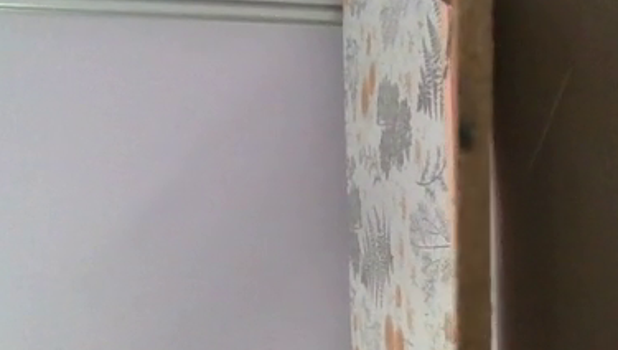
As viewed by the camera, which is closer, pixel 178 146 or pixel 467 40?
pixel 467 40

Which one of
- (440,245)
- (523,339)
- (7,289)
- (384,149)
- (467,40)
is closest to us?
(467,40)

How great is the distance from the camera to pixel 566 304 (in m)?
0.277

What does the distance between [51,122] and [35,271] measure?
0.164 meters

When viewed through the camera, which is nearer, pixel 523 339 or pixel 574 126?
pixel 574 126

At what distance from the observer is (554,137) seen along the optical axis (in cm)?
28.7

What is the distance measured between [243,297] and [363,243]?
20.1 centimetres

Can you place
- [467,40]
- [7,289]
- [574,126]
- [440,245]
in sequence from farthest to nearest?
[7,289], [440,245], [574,126], [467,40]

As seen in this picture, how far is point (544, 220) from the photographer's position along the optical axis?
29.7cm

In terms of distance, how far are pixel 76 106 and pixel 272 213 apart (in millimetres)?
245

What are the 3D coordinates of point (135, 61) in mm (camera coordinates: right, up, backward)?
(-190, 128, -873)

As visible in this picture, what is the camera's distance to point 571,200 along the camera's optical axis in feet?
0.892

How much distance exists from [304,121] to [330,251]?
162mm

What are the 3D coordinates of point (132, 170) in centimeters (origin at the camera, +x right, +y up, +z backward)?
(-19.3, 0.4, -86.4)

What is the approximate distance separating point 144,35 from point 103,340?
34.9 centimetres

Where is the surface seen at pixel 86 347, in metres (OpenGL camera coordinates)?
(-0.240, -0.192, -0.846)

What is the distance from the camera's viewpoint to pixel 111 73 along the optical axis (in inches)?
34.23

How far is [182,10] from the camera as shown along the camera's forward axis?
0.869m

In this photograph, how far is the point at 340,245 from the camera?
2.886 feet

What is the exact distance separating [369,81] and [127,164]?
32.2 centimetres

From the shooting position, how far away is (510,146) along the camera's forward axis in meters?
0.331

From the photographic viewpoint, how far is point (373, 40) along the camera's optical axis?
26.12 inches

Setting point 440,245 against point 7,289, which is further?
point 7,289
